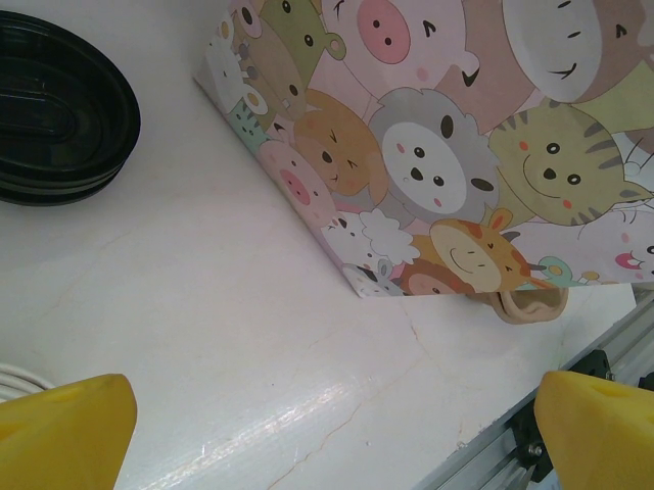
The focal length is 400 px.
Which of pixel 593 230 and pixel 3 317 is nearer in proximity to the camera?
pixel 593 230

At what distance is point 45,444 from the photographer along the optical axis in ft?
0.221

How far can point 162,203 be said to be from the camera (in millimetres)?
256

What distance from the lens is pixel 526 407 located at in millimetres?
419

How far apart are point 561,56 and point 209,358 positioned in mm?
241

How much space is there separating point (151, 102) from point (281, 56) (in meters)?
0.106

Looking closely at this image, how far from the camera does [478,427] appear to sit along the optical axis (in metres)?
0.379

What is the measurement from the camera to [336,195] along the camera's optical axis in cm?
25.5

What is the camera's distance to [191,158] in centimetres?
27.0

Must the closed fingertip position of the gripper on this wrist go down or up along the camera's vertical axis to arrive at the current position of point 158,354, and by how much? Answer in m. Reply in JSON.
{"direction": "down", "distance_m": 0.032}

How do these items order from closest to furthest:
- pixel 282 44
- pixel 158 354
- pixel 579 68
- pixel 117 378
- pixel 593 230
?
1. pixel 117 378
2. pixel 579 68
3. pixel 593 230
4. pixel 282 44
5. pixel 158 354

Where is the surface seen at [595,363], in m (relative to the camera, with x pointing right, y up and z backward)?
(0.327, -0.146, -0.486)

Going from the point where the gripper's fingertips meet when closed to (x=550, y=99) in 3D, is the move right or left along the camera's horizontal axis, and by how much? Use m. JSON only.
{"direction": "right", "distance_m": 0.077}

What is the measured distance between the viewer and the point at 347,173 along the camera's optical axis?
233 millimetres

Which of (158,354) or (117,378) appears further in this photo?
(158,354)

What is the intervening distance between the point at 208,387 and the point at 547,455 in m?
0.350

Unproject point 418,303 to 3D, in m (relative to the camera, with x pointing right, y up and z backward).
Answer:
(0.081, -0.053, -0.359)

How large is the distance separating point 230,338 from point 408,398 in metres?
0.166

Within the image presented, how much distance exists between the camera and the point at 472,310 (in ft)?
1.302

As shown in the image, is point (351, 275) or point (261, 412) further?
point (351, 275)

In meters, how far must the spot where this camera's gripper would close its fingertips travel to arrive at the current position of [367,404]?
0.243

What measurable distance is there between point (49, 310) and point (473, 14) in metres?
0.247

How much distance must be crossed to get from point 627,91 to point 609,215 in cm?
4.9

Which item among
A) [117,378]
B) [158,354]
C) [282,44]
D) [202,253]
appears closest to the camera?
[117,378]

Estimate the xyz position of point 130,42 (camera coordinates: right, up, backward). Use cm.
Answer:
(-12.9, 13.2, -25.9)

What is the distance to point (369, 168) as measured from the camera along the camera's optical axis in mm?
220

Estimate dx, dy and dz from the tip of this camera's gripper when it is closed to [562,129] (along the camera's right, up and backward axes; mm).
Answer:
(84, 77, -51)
